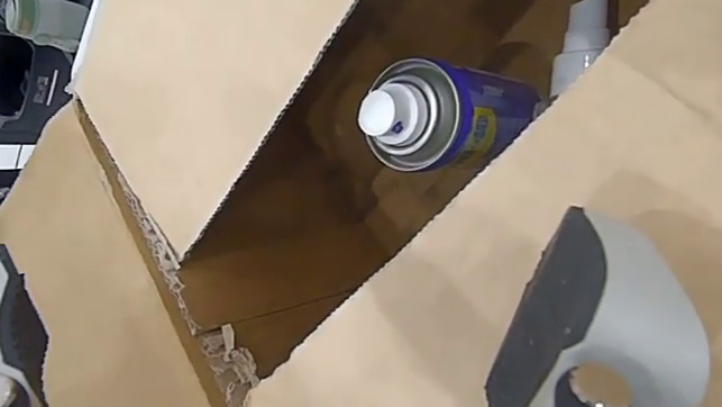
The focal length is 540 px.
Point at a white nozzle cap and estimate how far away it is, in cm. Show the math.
Pixel: (391, 115)
Edge pixels: (369, 136), (416, 90)
Size in pixels = sqrt((416 - 369)^2 + (136 - 90)^2) = 66 px
Actual size ≈ 2.4 cm
Distance = focal length * actual size / size in pixels = 540 * 2.4 / 66 = 19.6 cm
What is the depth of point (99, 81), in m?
0.259
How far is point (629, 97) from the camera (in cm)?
10.0
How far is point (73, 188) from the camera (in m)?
0.286
